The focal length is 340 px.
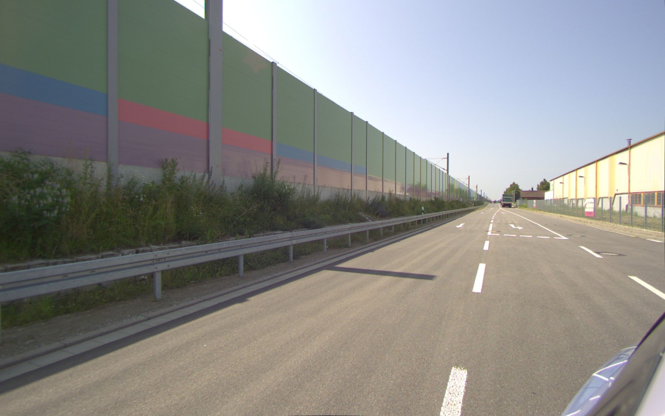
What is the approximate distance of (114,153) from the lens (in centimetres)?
798

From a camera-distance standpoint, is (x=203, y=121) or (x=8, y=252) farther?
(x=203, y=121)

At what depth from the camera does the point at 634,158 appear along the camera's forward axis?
4118 cm

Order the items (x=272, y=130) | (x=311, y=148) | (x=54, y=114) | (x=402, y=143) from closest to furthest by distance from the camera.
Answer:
1. (x=54, y=114)
2. (x=272, y=130)
3. (x=311, y=148)
4. (x=402, y=143)

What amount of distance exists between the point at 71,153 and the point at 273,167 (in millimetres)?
7226

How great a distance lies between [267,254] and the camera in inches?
383

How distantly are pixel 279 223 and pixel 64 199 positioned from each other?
638cm

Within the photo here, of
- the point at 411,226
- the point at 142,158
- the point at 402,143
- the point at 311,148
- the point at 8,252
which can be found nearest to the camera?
the point at 8,252

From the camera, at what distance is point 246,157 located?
1227 cm

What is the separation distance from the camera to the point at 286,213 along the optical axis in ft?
42.4

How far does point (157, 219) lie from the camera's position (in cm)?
763

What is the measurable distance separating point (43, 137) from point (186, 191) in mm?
3045

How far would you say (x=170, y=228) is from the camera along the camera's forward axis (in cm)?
799

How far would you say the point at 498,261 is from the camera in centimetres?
861

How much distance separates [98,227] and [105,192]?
0.73 metres

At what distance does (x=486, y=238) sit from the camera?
14.5m

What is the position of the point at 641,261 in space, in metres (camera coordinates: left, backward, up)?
(-8.13, -8.92, -1.44)

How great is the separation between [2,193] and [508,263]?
33.2ft

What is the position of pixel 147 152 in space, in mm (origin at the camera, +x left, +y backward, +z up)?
(4615, -8796, 1264)

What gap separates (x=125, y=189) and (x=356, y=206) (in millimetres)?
13522

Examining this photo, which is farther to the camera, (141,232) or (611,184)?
(611,184)

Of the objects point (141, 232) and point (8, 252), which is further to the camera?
point (141, 232)

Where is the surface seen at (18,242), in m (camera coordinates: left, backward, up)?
(4.92, -5.46, -0.59)
